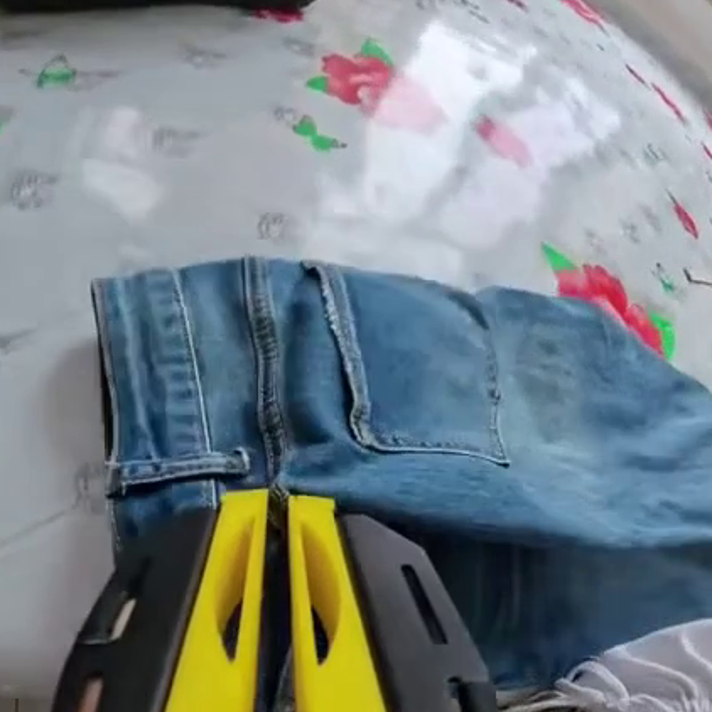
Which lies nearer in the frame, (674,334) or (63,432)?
(63,432)

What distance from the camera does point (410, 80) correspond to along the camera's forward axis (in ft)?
2.27

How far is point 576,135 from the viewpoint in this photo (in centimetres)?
87.2

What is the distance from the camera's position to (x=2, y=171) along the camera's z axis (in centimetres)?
37.4

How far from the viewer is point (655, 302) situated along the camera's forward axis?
742 millimetres

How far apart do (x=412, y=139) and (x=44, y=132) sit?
433 mm

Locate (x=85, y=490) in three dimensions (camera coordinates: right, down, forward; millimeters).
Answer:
(-193, 87, 292)

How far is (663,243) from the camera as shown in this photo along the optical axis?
86.5cm

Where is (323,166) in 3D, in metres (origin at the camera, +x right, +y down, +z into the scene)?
(-0.032, -0.214, 0.526)

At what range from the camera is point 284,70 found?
0.58m

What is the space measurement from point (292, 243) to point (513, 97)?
2.061ft

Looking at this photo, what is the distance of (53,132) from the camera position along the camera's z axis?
41.2 cm

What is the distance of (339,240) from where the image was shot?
48.8 cm

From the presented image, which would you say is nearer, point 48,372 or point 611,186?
point 48,372

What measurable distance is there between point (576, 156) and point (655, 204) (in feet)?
0.86

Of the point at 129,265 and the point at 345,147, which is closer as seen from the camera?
the point at 129,265

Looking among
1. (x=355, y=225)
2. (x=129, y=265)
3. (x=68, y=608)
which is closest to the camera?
(x=68, y=608)

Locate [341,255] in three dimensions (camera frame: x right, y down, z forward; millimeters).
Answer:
(-13, -101, 480)

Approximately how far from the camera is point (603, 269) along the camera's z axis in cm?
69.3

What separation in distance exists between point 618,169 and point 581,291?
0.47 m

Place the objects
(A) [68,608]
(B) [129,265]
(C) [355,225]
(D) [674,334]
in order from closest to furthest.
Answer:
1. (A) [68,608]
2. (B) [129,265]
3. (C) [355,225]
4. (D) [674,334]

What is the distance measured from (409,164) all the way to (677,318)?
550 millimetres

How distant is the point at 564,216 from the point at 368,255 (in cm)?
38.5
